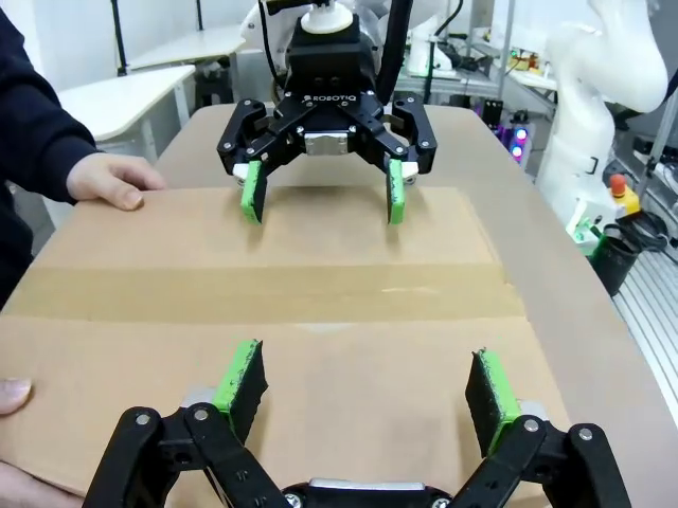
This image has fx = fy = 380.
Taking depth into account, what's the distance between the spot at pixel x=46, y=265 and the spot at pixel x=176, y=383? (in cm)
Looks like 16.6 centimetres.
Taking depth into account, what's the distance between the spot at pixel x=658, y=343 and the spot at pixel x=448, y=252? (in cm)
Looks like 52.3 centimetres.
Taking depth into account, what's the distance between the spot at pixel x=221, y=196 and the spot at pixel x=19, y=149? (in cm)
Looks like 26.0 centimetres.
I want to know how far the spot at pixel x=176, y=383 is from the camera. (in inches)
Approximately 6.7 inches.
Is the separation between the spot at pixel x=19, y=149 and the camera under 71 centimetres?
yes
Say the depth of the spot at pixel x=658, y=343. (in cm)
About 46.4 centimetres.
